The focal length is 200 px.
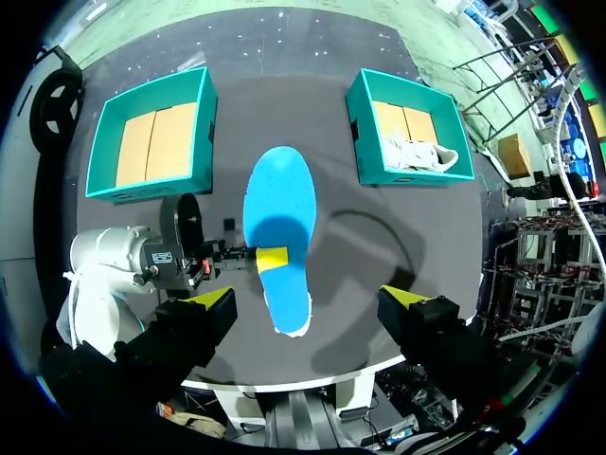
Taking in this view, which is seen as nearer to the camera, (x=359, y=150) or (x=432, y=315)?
(x=432, y=315)

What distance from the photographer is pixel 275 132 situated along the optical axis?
1.666ft

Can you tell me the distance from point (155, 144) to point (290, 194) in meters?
0.515

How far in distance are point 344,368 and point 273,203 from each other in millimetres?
603

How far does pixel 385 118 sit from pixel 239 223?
1.783 feet

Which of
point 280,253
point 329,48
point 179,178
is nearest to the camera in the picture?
point 280,253

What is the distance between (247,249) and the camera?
0.220 metres

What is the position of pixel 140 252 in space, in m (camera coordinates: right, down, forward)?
(-0.209, 0.043, 0.184)

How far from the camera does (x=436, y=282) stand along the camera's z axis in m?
0.580

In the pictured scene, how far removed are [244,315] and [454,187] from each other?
832mm

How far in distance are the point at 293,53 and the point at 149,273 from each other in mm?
739

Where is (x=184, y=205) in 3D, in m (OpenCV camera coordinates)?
(-0.141, -0.015, 0.199)

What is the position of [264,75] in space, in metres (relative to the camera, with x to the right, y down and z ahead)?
(-0.135, -0.450, 0.508)

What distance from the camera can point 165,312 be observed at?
2.38 inches

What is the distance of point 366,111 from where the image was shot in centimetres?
43.3

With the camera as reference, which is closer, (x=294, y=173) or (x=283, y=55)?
(x=294, y=173)

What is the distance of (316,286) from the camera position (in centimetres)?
51.0

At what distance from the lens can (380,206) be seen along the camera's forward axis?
1.798 feet

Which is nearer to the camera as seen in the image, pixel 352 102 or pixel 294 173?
pixel 294 173

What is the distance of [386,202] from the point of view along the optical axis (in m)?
0.552

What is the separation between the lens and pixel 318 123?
0.528 m

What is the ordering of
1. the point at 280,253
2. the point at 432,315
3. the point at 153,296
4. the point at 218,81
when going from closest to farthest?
the point at 432,315 → the point at 280,253 → the point at 153,296 → the point at 218,81

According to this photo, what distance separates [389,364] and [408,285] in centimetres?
32.1
